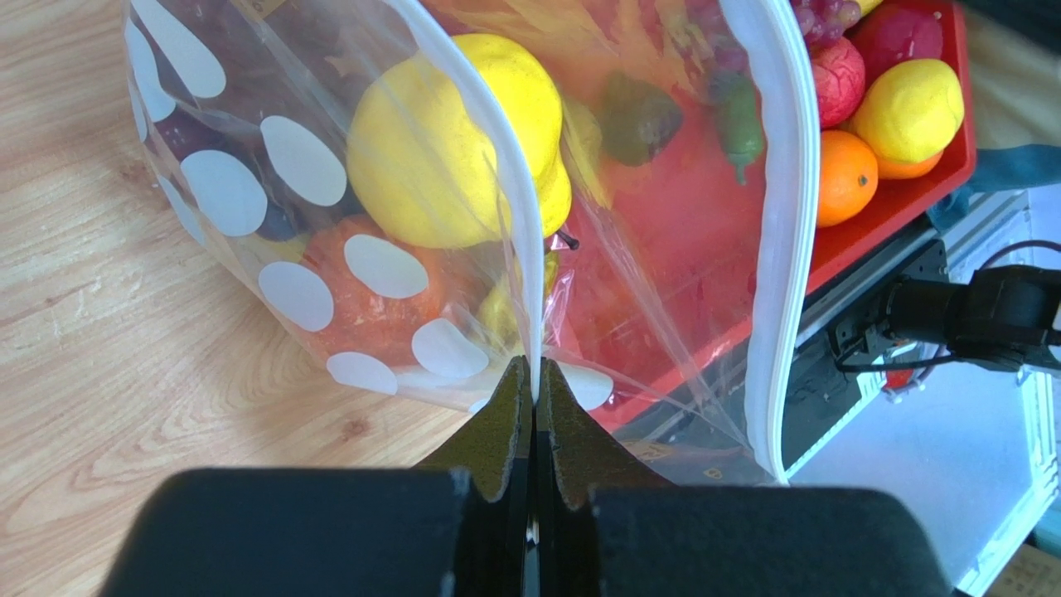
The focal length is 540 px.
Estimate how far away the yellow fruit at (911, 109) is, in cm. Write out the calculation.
Actual size ≈ 6.8 cm
Edge pixels: (878, 79), (949, 143)
Size in pixels = √((949 − 878)² + (143 − 79)²) = 96 px
Depth = focal length × actual size ÷ size in pixels = 540 × 6.8 ÷ 96 = 38.2 cm
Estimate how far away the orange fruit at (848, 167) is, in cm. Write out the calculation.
Actual size ≈ 6.4 cm
Edge pixels: (846, 219), (851, 133)
Size in pixels = √((851 − 846)² + (219 − 133)²) = 86 px
Depth = focal length × actual size ÷ size in pixels = 540 × 6.4 ÷ 86 = 40.2 cm
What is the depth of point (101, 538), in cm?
27.1
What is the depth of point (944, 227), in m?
0.604
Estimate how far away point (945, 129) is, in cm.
38.2
